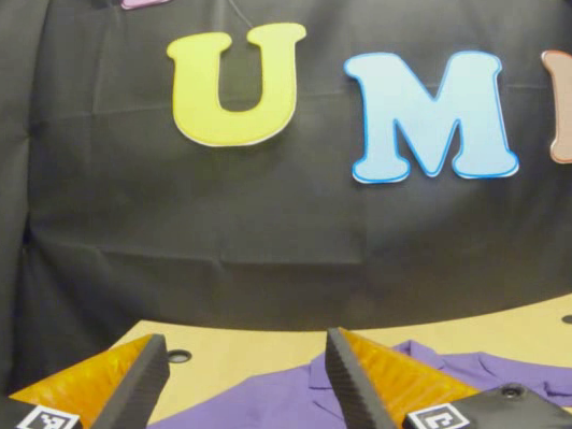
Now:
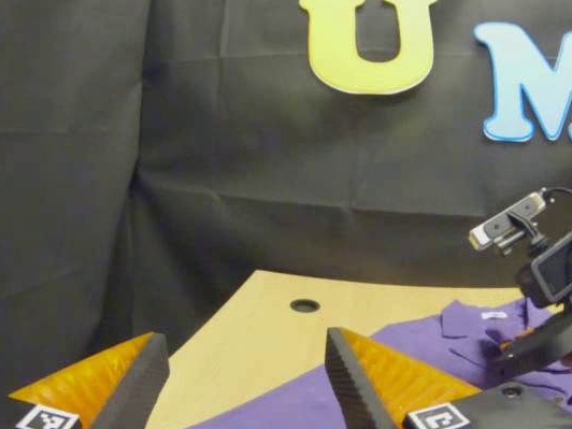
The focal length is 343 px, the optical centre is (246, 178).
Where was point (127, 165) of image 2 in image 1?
[18, 221]
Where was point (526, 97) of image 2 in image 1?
[401, 133]
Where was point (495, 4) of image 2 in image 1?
[372, 32]
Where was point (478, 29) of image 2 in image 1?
[349, 63]
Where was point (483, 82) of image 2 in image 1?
[353, 121]
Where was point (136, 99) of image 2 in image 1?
[23, 155]
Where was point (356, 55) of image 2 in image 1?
[218, 105]
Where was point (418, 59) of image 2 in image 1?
[280, 105]
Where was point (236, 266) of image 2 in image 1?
[125, 315]
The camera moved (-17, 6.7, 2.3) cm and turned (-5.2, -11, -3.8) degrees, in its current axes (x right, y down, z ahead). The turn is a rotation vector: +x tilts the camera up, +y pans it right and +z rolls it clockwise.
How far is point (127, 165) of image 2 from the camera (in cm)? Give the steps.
In image 1: (18, 221)
Lens distortion: too large to triangulate
Depth by eye ≈ 100.2 cm
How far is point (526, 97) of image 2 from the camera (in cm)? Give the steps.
In image 1: (401, 133)
Lens distortion: too large to triangulate
Depth by eye ≈ 59.2 cm
